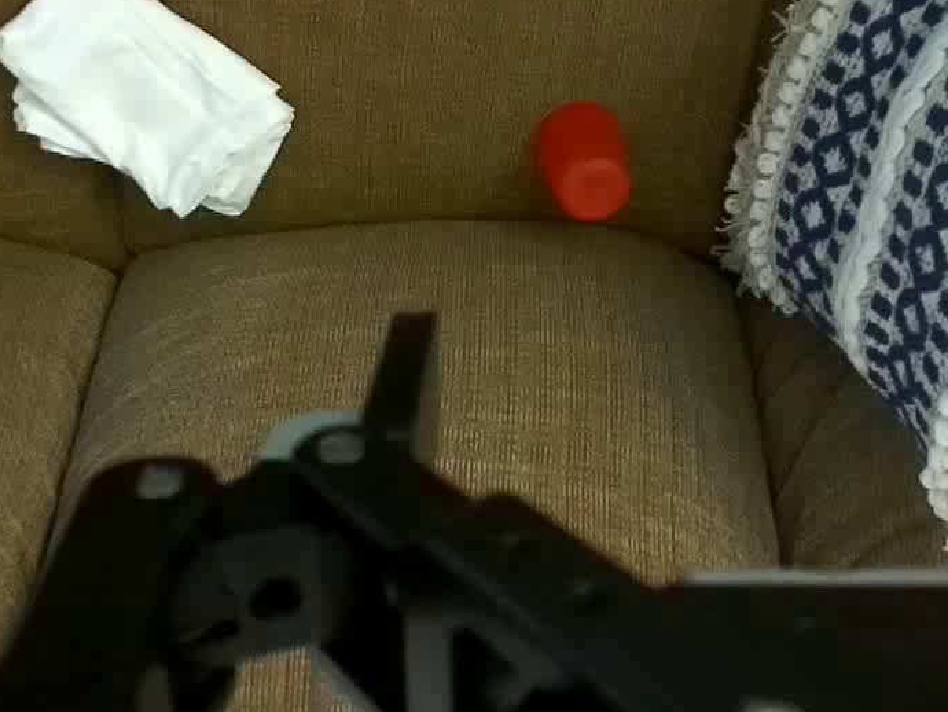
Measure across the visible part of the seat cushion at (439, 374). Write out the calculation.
True span ≈ 53.2 cm
Opposite edges: (109, 323), (757, 424)
Apparent span = sqrt((757 - 109)^2 + (424 - 323)^2) = 656 px
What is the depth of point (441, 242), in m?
0.841
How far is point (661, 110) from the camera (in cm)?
83.5
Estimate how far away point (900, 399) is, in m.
0.639
